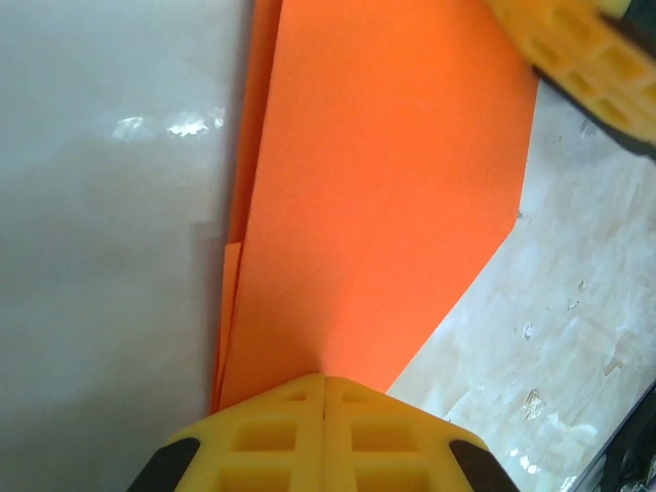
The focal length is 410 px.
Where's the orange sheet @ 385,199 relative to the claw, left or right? Right, no doubt.
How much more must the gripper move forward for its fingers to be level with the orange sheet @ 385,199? Close to 2 cm.
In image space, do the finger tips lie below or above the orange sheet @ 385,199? The finger tips appear below the orange sheet @ 385,199 in the picture.
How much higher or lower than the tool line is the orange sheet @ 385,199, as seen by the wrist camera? 4 cm up relative to the gripper axis.
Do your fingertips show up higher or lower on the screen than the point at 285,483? The fingertips are higher in the 2D image.
